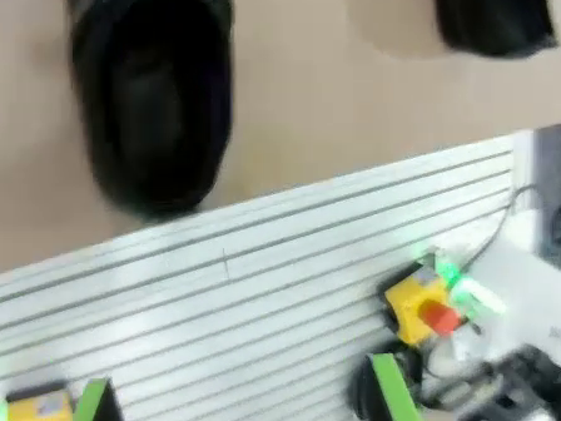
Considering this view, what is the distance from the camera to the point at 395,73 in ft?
1.18

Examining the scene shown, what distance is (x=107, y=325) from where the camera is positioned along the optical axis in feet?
1.51

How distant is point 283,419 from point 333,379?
3.67 inches

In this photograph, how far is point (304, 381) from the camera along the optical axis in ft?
1.98

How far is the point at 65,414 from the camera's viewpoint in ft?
1.35

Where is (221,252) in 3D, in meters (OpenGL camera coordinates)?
(-0.064, -0.045, -0.493)

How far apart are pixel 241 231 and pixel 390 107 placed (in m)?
0.21

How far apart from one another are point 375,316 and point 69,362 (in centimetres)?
40.7

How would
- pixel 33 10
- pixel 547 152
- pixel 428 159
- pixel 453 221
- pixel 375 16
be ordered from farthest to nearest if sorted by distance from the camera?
pixel 547 152 → pixel 453 221 → pixel 428 159 → pixel 375 16 → pixel 33 10

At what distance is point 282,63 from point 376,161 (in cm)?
11.7

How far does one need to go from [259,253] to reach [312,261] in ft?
0.23

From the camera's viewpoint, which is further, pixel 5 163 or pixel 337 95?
pixel 337 95

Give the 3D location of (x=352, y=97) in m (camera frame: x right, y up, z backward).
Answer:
(0.057, 0.089, -0.349)

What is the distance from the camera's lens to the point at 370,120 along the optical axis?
1.190 feet

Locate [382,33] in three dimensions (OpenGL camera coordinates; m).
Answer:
(0.084, 0.144, -0.346)

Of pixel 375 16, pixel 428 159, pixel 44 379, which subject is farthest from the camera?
pixel 428 159

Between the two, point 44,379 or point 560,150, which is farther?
point 560,150

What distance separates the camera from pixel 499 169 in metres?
0.65

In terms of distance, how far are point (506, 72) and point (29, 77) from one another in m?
0.43

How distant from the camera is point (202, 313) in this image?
50.5 centimetres

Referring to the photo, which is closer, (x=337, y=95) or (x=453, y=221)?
(x=337, y=95)

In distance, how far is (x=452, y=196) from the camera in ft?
2.03

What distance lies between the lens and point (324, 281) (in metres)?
0.56
